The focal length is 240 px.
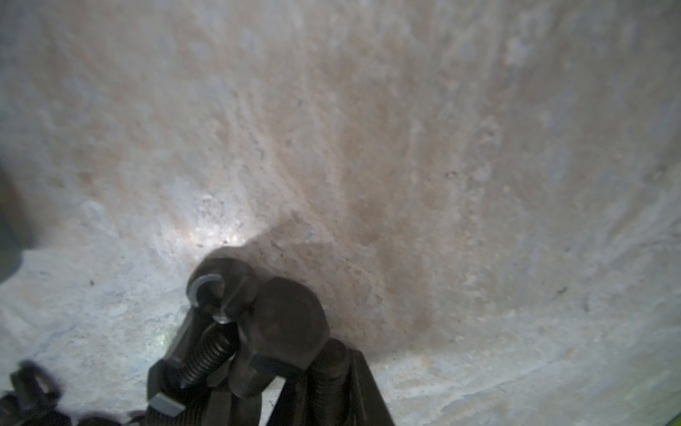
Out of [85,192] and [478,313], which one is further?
[478,313]

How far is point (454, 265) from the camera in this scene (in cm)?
7.9

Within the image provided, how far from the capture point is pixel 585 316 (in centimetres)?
8.9

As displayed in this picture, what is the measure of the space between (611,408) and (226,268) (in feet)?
0.617

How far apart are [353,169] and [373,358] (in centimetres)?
7.4

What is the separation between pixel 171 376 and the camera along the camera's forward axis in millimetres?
78

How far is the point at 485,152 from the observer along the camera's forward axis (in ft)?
0.208

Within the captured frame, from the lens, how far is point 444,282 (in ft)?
0.267

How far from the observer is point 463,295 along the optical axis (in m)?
0.084

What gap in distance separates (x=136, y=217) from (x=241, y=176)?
1.36 inches

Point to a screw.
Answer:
[289, 325]

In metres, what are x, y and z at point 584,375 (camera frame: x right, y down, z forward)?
(0.112, 0.062, 0.104)

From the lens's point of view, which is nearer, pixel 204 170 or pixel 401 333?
pixel 204 170

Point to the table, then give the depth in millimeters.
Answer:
(404, 147), 62 millimeters

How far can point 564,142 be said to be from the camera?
0.205 feet

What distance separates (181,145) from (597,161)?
0.364 ft

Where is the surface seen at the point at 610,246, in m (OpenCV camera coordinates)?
(0.090, 0.006, 0.076)

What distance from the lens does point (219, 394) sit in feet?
0.279

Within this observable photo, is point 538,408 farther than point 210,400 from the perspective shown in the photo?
Yes
